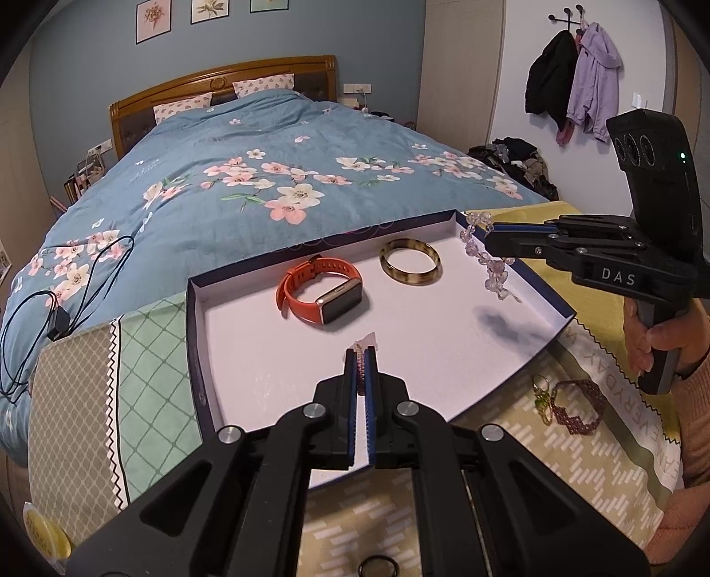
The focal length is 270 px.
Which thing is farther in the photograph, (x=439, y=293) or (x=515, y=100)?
(x=515, y=100)

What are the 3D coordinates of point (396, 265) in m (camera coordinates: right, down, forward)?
(0.038, -0.020, 0.272)

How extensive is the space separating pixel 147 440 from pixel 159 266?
0.30 metres

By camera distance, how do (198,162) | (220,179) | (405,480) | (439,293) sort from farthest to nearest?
(198,162) → (220,179) → (439,293) → (405,480)

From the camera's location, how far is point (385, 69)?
184.2 centimetres

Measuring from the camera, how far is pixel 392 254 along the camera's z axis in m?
0.28

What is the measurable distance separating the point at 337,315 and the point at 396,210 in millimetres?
335

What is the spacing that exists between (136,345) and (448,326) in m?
0.28

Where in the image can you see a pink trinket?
[363,344]

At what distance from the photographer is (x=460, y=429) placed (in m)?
0.07

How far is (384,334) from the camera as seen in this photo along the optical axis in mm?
212

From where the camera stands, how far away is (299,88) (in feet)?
5.25

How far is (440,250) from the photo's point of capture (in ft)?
0.97

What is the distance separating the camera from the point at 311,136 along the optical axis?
0.98 m

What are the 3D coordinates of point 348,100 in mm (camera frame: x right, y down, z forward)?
(-84, -1580, 1944)

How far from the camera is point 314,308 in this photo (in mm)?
202

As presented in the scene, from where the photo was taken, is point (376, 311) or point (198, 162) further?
point (198, 162)

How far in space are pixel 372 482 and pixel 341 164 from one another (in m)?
0.80
